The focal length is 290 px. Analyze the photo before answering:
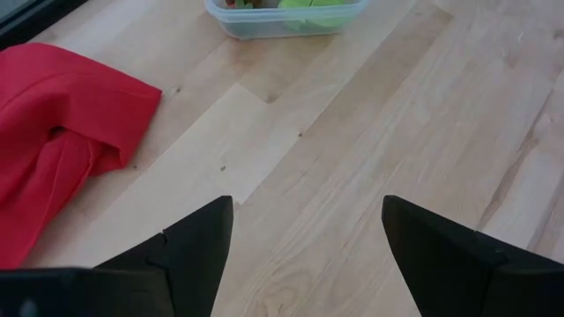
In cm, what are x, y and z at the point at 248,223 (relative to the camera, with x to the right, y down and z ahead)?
(-3.3, 5.7, 26.2)

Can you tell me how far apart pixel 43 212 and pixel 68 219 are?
0.027 m

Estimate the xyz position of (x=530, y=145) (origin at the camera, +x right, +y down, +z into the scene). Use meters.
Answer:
(0.264, -0.017, 0.303)

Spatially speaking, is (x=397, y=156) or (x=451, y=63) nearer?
(x=397, y=156)

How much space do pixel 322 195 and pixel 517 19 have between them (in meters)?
0.348

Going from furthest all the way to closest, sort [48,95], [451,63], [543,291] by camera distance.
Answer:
1. [451,63]
2. [48,95]
3. [543,291]

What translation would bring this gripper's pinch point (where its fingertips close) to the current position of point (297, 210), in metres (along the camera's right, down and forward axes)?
(0.002, 0.027, 0.158)

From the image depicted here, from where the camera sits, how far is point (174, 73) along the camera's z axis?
309 millimetres

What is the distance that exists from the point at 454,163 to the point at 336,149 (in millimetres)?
123

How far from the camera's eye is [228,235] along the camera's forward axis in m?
0.100

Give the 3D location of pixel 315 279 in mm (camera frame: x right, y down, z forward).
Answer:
(27, 103, 249)

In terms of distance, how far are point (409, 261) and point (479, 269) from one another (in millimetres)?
29

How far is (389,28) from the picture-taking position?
1.132 feet

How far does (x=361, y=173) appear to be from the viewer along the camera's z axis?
0.928 feet

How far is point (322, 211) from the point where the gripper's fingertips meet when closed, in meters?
0.164

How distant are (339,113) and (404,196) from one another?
0.107 metres

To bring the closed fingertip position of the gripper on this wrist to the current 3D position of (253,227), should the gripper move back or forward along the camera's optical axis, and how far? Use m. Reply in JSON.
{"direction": "forward", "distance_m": 0.151}

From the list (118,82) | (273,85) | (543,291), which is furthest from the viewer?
(273,85)

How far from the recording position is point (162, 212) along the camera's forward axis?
261 mm

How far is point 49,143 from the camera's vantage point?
24.0cm

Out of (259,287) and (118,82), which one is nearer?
(259,287)

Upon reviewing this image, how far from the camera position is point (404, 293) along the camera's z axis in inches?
9.79

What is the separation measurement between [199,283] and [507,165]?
337 millimetres

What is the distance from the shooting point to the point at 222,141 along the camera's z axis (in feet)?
0.939

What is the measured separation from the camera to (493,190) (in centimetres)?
28.5

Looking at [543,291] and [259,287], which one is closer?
[543,291]

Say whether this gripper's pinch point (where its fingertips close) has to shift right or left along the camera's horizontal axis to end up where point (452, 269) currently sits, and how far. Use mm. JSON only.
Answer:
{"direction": "right", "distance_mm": 31}
